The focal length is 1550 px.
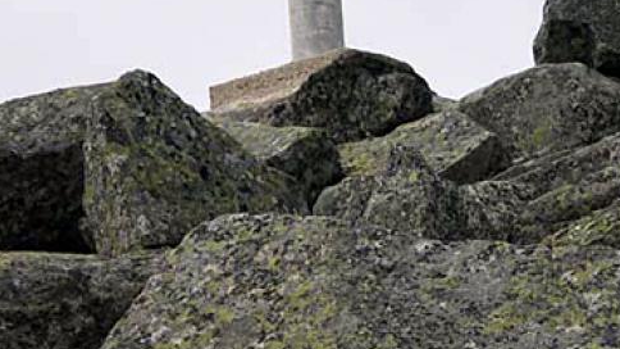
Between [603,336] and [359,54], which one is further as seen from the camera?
[359,54]

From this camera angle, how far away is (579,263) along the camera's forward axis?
6.74m

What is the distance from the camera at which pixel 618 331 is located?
6344 mm

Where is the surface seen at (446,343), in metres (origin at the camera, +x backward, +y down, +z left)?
(-6.50, 0.70, -0.57)

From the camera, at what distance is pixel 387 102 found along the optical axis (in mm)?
14673

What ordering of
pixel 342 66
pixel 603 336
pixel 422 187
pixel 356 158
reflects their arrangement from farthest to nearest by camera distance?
pixel 342 66, pixel 356 158, pixel 422 187, pixel 603 336

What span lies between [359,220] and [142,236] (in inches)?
58.9

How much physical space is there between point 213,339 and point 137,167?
218 cm

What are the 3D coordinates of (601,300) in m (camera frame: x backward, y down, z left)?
(-6.52, 0.53, -1.21)

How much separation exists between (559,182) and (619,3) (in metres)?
5.73

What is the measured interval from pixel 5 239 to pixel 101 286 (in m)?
1.98

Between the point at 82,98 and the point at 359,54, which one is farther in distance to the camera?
the point at 359,54

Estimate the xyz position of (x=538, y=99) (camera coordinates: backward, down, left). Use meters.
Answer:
(-14.15, -0.68, -2.08)

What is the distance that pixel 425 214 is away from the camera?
8.50m

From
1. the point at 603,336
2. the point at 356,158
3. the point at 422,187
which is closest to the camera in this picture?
the point at 603,336

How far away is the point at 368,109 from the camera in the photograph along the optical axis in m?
14.7

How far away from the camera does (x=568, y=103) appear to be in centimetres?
1397

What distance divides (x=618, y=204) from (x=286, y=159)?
118 inches

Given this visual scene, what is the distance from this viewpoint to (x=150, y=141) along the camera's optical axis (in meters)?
9.00

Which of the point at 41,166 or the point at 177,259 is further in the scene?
the point at 41,166

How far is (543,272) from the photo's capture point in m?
6.73

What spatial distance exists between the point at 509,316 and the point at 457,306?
0.24 meters

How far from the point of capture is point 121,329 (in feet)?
23.5
